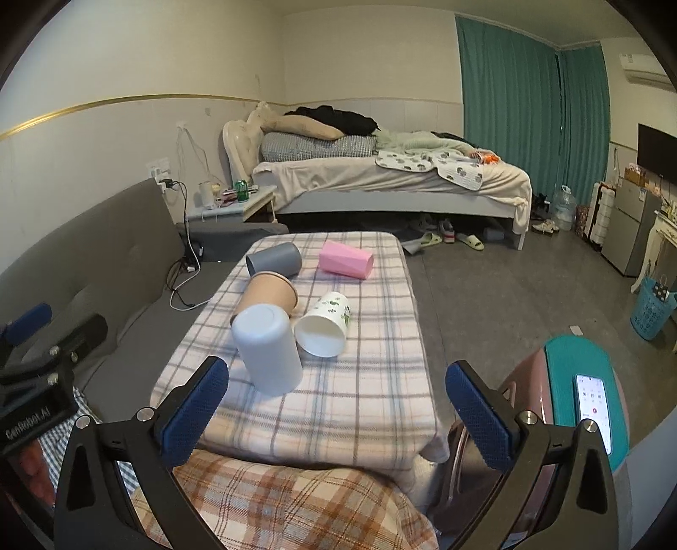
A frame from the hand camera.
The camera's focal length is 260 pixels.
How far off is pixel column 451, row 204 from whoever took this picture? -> The camera is 154.2 cm from pixel column 451, row 204.
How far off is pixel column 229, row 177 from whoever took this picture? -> The camera is 163.7 cm from pixel column 229, row 177.
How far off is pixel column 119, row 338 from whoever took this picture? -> The camera is 65.9 cm from pixel column 119, row 338.
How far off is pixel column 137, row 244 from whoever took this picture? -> The camera is 78.2 cm from pixel column 137, row 244.
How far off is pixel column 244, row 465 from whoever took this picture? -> The camera is 21.8 cm from pixel column 244, row 465.
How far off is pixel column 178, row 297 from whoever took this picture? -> The camera is 85.6 cm from pixel column 178, row 297.
